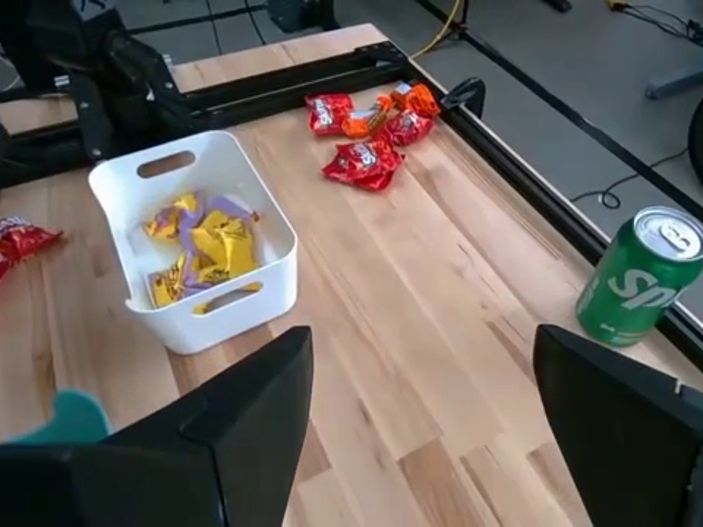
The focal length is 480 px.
The distance from the camera to the spot at <13, 57> is eighty-four centimetres.
The distance from the camera to the spot at <151, 129> is fifty-nine centimetres.
The distance from the camera to the spot at <523, 125> is two hundred seven centimetres.
The distance from the camera to the spot at <226, 100> is sixty-five centimetres.
The distance from the camera to the spot at <185, 431> is six centimetres.
The distance from the camera to the spot at <28, 46> is eighty-four centimetres.
The depth of the spot at <602, 138> is two hundred centimetres.
